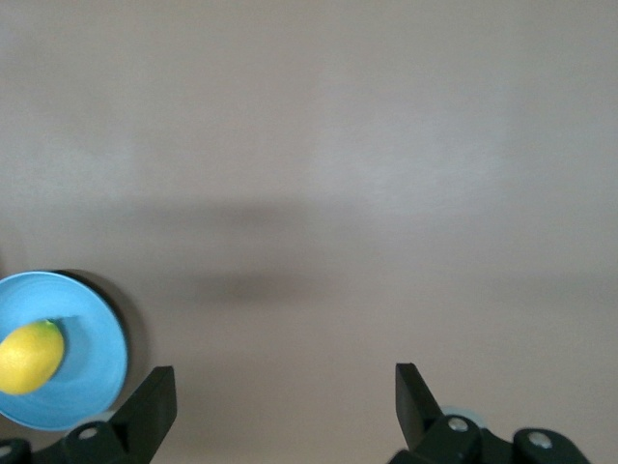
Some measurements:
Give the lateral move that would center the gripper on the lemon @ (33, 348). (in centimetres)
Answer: Left by 29.7 centimetres.
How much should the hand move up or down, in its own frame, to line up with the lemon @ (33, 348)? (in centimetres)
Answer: Down by 9.7 centimetres.
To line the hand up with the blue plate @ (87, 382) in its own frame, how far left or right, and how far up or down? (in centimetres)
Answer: Left by 26.6 centimetres and down by 15.9 centimetres.
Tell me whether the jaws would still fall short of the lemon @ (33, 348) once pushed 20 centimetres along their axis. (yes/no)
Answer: Yes.
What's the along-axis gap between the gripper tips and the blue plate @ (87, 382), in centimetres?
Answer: 28.3 centimetres.
